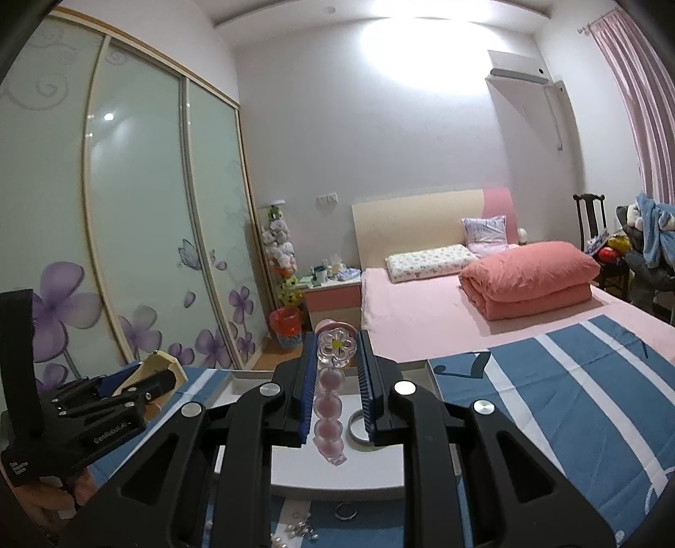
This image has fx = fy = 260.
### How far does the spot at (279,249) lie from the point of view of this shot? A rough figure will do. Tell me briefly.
2.0 m from the camera.

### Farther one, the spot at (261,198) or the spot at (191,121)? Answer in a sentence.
It's the spot at (261,198).

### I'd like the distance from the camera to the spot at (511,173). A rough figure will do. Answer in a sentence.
It's roughly 1.8 m from the lens.

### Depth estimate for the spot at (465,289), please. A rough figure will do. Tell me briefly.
Around 1.3 m.

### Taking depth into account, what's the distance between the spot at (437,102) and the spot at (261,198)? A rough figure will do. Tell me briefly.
Roughly 1.8 m.

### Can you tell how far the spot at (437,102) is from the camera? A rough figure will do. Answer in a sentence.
It's about 1.8 m away.

